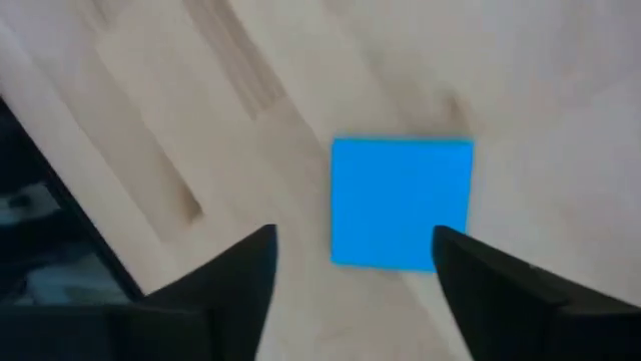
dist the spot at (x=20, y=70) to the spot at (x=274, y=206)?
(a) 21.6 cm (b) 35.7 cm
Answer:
(a) 21.6 cm
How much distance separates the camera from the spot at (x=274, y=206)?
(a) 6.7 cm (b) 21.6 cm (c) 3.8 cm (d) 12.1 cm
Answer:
(b) 21.6 cm
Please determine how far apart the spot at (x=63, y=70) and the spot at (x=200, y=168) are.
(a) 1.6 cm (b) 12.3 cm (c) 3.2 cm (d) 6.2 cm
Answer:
(b) 12.3 cm
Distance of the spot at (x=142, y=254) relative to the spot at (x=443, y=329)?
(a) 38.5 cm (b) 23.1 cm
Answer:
(b) 23.1 cm
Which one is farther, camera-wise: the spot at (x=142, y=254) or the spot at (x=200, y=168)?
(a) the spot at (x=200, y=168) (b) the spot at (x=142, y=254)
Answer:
(b) the spot at (x=142, y=254)
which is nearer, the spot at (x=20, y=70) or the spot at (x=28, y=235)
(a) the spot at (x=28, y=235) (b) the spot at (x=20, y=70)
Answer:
(b) the spot at (x=20, y=70)
